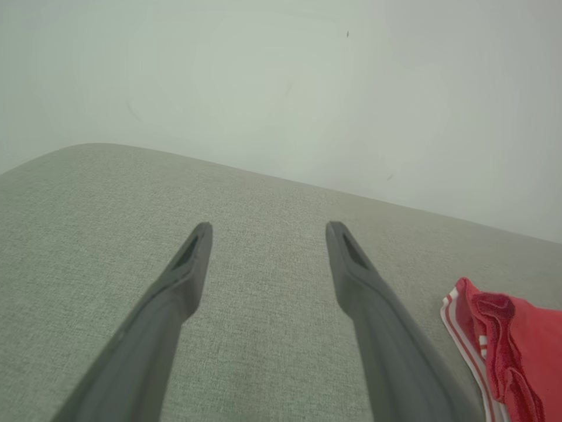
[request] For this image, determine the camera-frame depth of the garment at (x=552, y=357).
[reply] Approx. 21.4 cm
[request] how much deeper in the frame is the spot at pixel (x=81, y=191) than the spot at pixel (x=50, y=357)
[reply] Approx. 15.2 cm
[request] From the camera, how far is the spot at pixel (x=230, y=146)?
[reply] Approx. 62.2 cm
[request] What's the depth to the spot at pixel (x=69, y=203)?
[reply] Approx. 29.0 cm
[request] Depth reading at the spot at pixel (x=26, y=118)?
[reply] Approx. 58.6 cm
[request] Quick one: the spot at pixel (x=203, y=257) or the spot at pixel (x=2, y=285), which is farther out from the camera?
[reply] The spot at pixel (x=2, y=285)
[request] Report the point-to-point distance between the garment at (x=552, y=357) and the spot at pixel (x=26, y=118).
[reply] Approx. 92.1 cm
